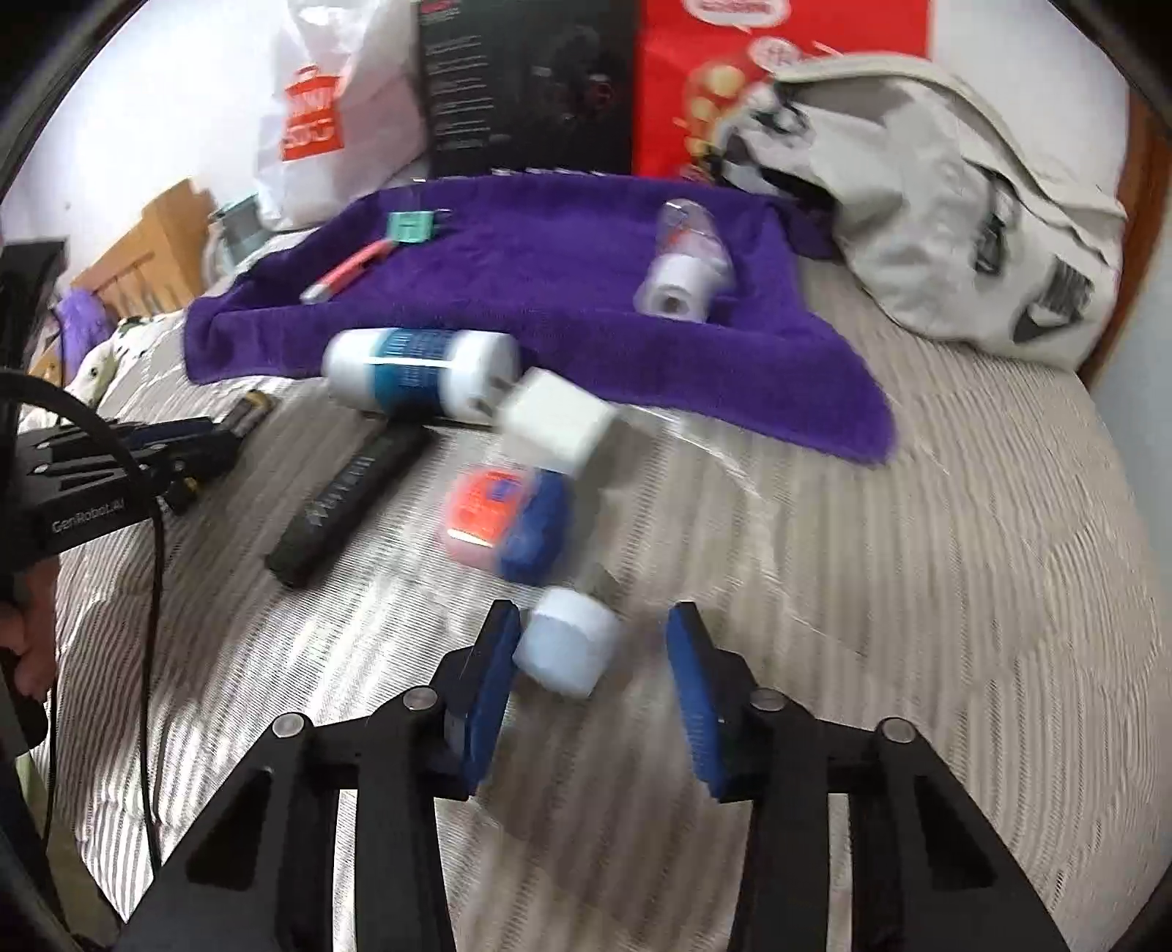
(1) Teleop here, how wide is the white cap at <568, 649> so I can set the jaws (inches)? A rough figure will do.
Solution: Approximately 1 in.
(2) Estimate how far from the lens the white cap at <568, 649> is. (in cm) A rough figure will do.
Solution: Approximately 10 cm.
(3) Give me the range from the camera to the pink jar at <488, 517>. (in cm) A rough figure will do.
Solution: Approximately 13 cm.
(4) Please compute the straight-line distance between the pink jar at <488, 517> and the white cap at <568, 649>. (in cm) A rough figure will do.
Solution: Approximately 5 cm.
